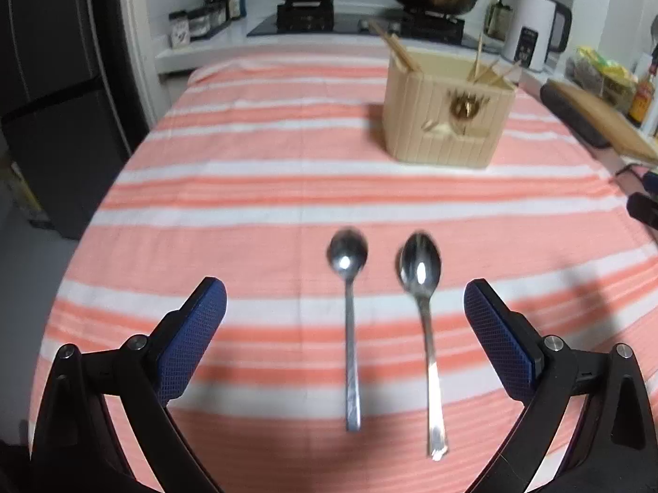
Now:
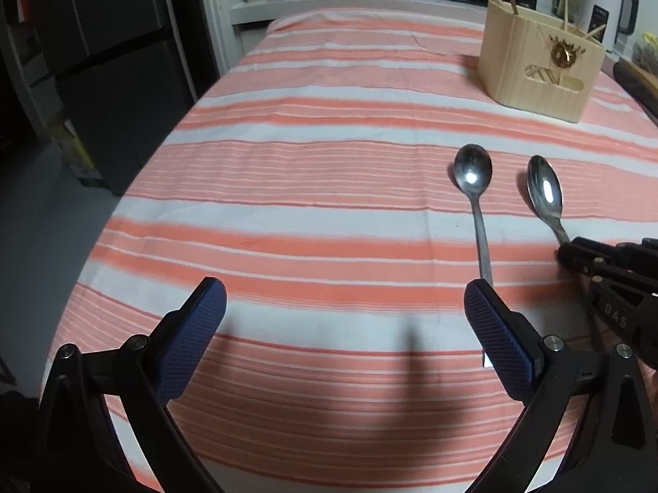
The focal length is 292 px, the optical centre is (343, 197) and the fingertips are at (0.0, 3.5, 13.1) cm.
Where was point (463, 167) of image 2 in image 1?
[338, 252]
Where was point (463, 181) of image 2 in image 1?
[337, 266]
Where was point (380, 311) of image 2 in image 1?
[258, 388]
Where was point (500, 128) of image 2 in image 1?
[391, 194]
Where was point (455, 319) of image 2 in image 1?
[320, 395]
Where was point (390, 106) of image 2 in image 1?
[283, 181]
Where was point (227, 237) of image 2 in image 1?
[143, 323]
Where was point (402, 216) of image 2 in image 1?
[278, 303]
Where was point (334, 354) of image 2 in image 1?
[226, 418]
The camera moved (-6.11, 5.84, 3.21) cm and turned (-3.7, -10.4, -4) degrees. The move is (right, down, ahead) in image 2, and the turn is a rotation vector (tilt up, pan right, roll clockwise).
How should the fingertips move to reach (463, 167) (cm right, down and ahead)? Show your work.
Match in image 1: (338, 252)
Lens distortion: too large to triangulate
Depth by eye ≈ 22.6 cm
Right of the camera ≈ 10.0 cm
Down from the camera ≈ -2.5 cm
Offset = (right, down, depth) - fingertips = (10.0, -2.5, 22.6) - (0.0, 3.5, 13.1) = (10.0, -6.0, 9.5) cm
Would the fingertips close on that exact spot? no
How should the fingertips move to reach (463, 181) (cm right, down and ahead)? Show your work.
Match in image 1: (337, 266)
Lens distortion: too large to triangulate
Depth by eye ≈ 22.5 cm
Right of the camera ≈ 9.8 cm
Down from the camera ≈ -1.4 cm
Offset = (right, down, depth) - fingertips = (9.8, -1.4, 22.5) - (0.0, 3.5, 13.1) = (9.8, -4.9, 9.4) cm
Would the fingertips close on that exact spot? no
